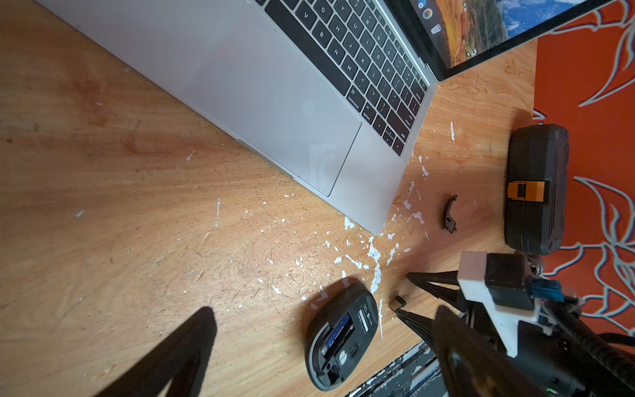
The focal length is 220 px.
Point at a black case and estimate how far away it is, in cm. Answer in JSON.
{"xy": [539, 144], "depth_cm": 43.0}
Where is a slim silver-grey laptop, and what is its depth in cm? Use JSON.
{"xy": [314, 77], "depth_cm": 20.0}
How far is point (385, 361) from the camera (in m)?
0.29
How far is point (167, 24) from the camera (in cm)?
14.0
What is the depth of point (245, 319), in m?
0.19
